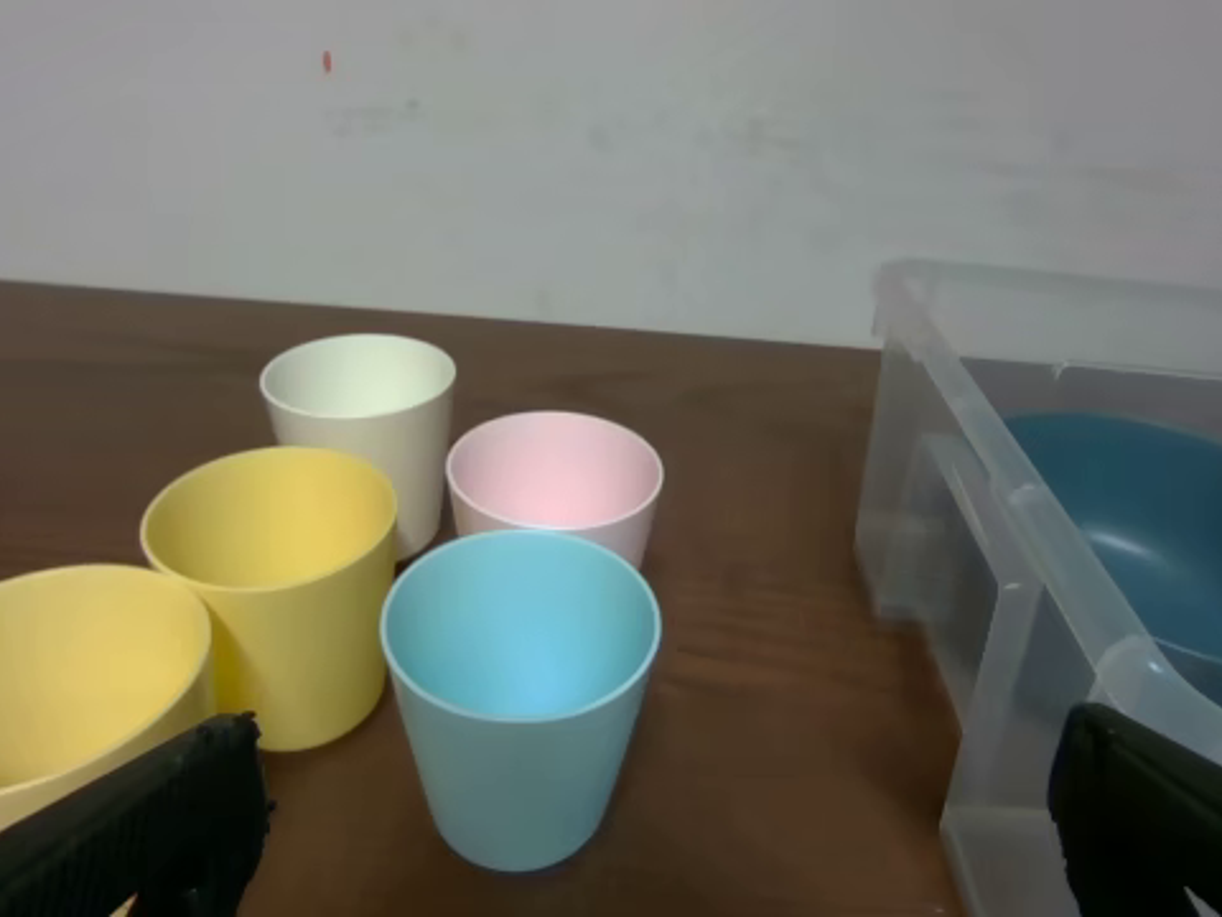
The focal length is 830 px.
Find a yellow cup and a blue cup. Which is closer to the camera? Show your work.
Yellow cup: pixel (266, 526), depth ≈ 31.3 cm
Blue cup: pixel (520, 612), depth ≈ 27.8 cm
Compare the depths: 27.8 < 31.3
Closer: blue cup
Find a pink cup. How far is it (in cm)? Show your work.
Location: (548, 469)
Opposite edges: (449, 461), (655, 497)
Span in pixels = sqrt((655 - 449)^2 + (497 - 461)^2) = 209 px
True span ≈ 8.5 cm
Distance = focal length * true span / span in pixels = 830 * 8.5 / 209 = 33.8 cm
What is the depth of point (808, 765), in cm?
29.7
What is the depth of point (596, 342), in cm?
58.5
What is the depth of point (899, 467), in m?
0.360
